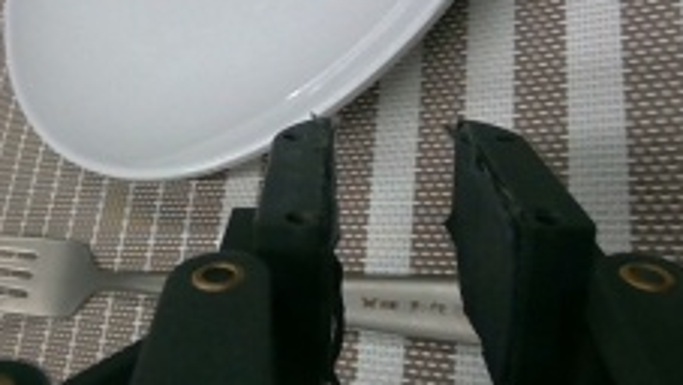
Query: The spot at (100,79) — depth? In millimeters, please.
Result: 209 mm from the camera.
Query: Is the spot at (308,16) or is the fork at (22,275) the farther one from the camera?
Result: The fork at (22,275) is deeper.
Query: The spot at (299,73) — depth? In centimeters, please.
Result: It's about 16.1 cm away.
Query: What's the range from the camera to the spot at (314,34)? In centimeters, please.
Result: Depth: 16.5 cm.
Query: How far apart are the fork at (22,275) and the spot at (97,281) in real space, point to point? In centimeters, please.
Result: roughly 3.7 cm
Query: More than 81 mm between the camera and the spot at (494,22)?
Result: Yep
